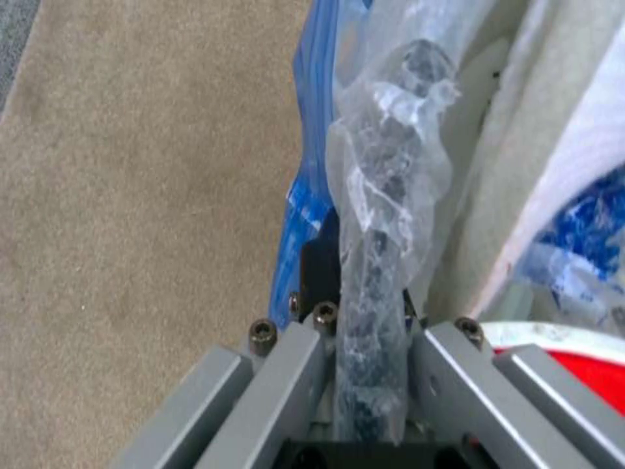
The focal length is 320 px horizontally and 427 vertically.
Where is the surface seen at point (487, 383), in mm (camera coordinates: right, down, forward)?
(42, 26, 75)

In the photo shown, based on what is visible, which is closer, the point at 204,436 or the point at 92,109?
the point at 204,436

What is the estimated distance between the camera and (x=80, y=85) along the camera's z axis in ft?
1.374

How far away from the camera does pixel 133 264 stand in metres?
0.393

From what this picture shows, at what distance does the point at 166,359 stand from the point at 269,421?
364 millimetres

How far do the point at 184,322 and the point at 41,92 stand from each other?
30.2cm

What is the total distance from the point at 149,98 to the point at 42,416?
316 mm

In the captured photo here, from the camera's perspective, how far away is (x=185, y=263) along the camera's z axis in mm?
397

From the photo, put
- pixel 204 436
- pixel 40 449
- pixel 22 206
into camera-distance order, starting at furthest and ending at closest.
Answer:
1. pixel 22 206
2. pixel 40 449
3. pixel 204 436

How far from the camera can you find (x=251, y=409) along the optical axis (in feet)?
0.231

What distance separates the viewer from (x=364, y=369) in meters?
0.089

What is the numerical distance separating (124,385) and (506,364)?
0.414 m

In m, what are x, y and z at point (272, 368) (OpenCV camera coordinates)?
(-0.010, 0.025, 0.080)

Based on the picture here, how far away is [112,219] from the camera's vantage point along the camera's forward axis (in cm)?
39.9

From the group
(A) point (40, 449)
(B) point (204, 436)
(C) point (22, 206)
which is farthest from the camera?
(C) point (22, 206)

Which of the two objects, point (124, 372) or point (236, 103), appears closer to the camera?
point (124, 372)

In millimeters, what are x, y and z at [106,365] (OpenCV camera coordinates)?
(-246, 115, 375)

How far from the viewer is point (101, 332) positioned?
38.0 centimetres

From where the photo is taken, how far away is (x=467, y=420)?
3.00 inches

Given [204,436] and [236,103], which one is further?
[236,103]

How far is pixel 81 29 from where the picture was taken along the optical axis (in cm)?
42.8

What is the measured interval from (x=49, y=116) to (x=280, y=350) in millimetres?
490

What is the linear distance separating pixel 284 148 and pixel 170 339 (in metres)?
0.231
